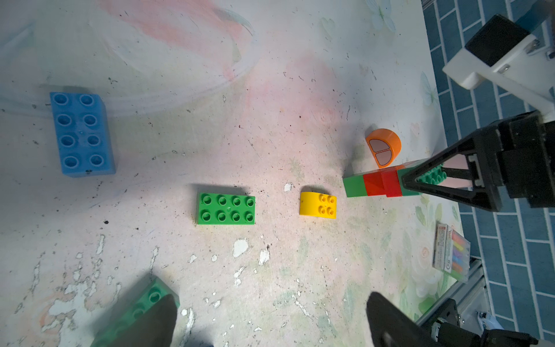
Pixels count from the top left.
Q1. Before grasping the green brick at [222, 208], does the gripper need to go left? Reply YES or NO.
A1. YES

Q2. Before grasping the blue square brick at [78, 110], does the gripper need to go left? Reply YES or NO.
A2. YES

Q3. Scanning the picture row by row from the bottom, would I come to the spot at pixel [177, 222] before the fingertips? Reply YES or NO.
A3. NO.

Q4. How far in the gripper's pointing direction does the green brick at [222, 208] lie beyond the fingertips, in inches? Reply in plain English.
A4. The along-axis distance from the fingertips to the green brick at [222, 208] works out to 4.6 inches.

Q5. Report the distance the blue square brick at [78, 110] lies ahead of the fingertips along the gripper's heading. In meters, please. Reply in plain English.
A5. Looking down the gripper's axis, the fingertips are behind the blue square brick at [78, 110] by 0.110 meters.

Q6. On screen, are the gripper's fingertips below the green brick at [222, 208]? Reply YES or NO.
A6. YES.

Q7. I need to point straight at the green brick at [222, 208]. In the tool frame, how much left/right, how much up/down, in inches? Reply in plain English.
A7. To line the gripper up with the green brick at [222, 208] in its own frame, it should move 2.1 inches left and 1.1 inches down.

